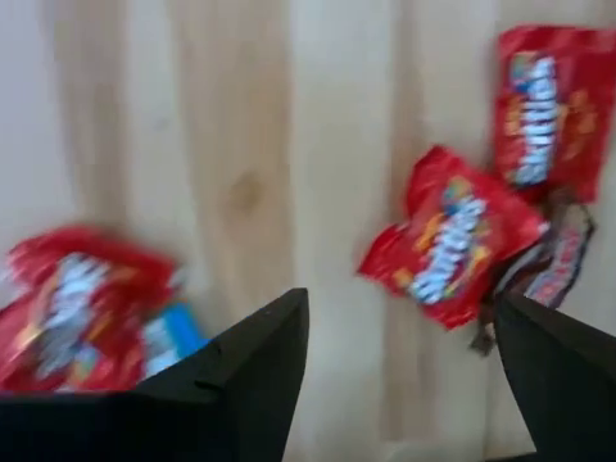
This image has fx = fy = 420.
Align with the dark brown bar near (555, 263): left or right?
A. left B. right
B

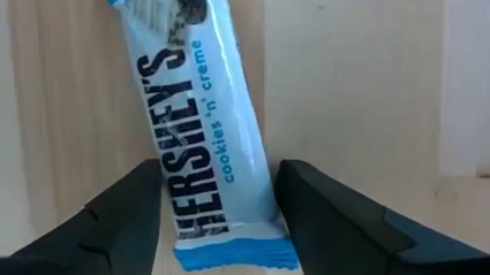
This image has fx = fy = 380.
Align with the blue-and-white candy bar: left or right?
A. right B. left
B

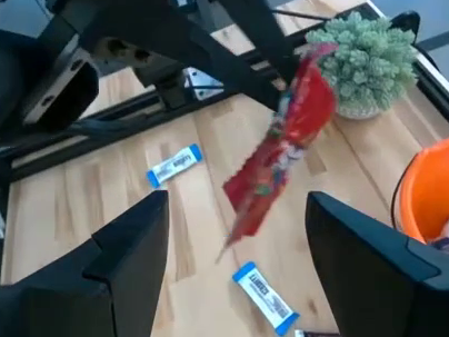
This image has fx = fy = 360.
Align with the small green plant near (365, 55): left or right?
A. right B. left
A

